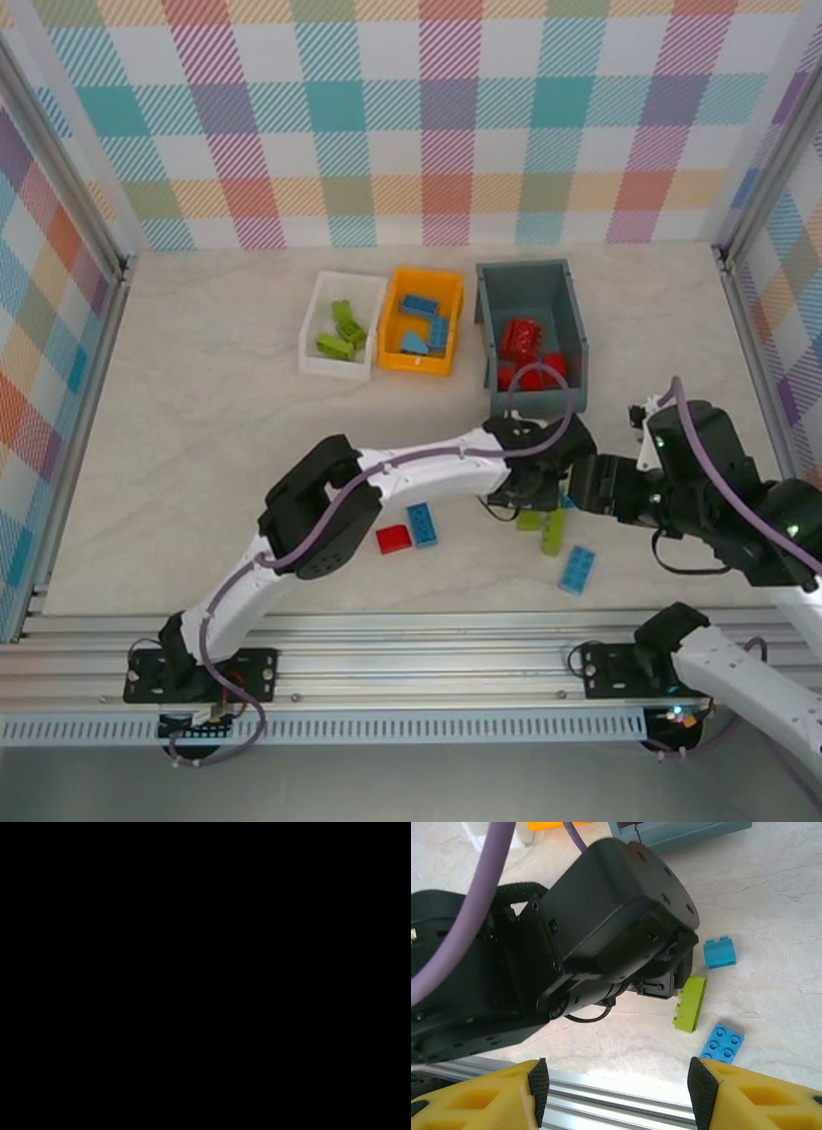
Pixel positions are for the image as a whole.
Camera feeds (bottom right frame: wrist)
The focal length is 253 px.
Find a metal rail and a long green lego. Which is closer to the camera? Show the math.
Metal rail: at (623, 1107), depth: about 33.7 cm
Long green lego: at (691, 1003), depth: about 28.2 cm
Depths: 28.2 < 33.7
Closer: long green lego
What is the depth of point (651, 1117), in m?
0.32
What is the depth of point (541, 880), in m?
0.44
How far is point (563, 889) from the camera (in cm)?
11.9
